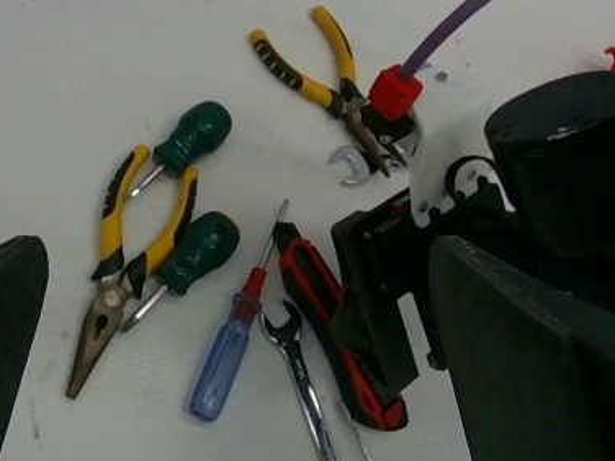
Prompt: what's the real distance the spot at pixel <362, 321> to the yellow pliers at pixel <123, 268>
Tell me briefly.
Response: It's about 5.8 inches.

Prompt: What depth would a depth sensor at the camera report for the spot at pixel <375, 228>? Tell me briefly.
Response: Close to 12.7 inches.

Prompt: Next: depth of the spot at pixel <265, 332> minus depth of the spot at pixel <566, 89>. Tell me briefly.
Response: Around 7.4 inches, I think.

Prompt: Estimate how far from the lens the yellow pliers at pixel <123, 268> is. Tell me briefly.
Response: Somewhere near 15.4 inches.

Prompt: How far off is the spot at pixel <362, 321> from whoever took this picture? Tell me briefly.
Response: Approximately 14.4 inches.

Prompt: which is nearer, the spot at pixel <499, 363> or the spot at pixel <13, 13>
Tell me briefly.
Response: It's the spot at pixel <499, 363>.

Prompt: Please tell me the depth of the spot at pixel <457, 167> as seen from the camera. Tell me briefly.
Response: 12.1 inches from the camera.

